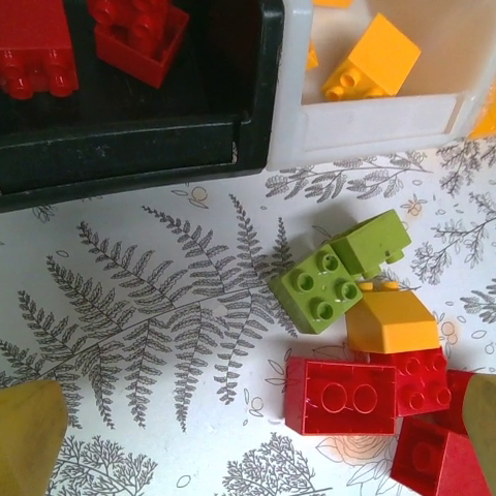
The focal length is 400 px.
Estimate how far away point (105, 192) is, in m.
0.160
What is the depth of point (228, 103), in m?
0.177
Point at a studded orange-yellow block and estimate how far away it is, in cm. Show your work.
Pixel: (390, 320)
Endpoints: (346, 319), (433, 316)
Size in pixels = sqrt((433 - 346)**2 + (319 - 316)**2) = 87 px
Physical size ~ 4.2 cm
Depth = focal length * physical size / size in pixels = 400 * 4.2 / 87 = 19.3 cm
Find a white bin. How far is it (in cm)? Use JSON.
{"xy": [463, 36], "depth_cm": 19.8}
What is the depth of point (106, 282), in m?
0.179
